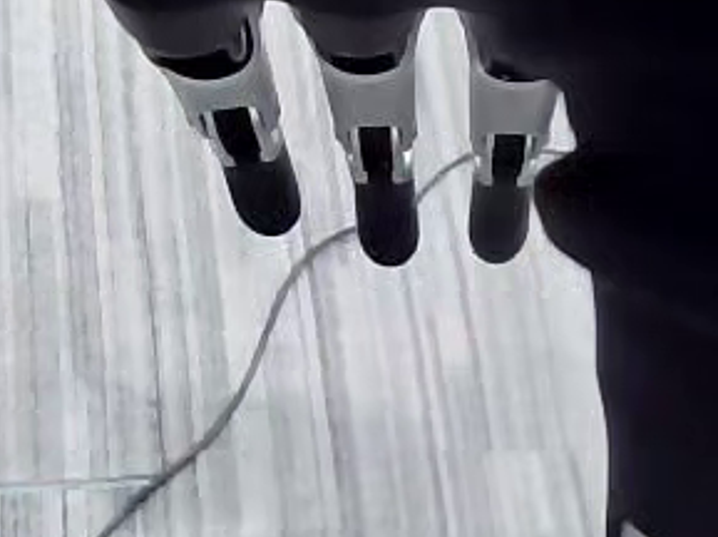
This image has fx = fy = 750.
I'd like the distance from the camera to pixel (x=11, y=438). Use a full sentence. The distance from the camera to pixel (x=11, y=438) is 0.649m.
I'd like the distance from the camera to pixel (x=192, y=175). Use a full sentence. The distance from the camera to pixel (x=192, y=175) is 0.789m.
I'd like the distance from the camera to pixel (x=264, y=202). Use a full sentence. The distance from the camera to pixel (x=264, y=202) is 0.190m.
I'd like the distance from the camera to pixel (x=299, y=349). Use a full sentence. The distance from the camera to pixel (x=299, y=349) is 0.748m.
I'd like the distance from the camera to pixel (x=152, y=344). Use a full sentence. The distance from the camera to pixel (x=152, y=344) is 0.710m.
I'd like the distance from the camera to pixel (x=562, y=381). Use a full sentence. The distance from the camera to pixel (x=562, y=381) is 0.823m.
